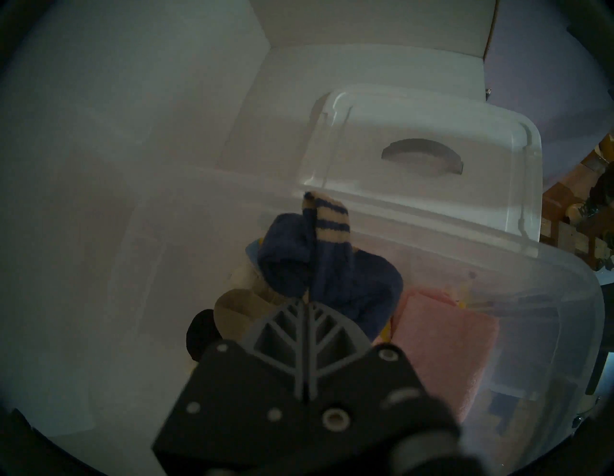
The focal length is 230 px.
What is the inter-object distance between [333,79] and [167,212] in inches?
17.70

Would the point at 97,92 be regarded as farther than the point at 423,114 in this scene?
No

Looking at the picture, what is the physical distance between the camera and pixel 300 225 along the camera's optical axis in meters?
0.13

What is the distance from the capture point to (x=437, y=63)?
425 millimetres

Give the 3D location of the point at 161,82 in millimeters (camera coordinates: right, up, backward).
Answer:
(-241, 259, -340)

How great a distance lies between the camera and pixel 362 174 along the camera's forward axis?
1.286ft

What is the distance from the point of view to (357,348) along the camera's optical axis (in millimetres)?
74

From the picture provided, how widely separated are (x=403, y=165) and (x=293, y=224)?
0.32 metres

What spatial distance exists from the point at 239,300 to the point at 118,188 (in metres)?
0.26

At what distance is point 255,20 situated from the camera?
1.593 ft

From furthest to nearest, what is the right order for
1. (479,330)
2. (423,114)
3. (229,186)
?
(423,114) > (479,330) > (229,186)

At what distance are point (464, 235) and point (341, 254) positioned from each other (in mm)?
85

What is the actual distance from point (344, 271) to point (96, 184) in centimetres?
37.8

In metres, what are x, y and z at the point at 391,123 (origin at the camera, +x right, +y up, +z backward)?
(0.154, 0.204, -0.401)

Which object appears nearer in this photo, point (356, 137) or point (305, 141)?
point (356, 137)

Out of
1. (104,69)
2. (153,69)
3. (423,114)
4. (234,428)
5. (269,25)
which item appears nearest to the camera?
(234,428)

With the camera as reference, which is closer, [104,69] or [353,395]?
[353,395]

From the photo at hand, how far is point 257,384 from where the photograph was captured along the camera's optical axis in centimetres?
6.0

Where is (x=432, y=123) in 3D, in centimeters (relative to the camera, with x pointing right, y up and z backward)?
(22.1, 19.9, -38.0)

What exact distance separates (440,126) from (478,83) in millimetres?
161

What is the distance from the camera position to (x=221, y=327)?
286 mm

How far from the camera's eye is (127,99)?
298 millimetres

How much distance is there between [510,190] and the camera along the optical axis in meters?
0.32
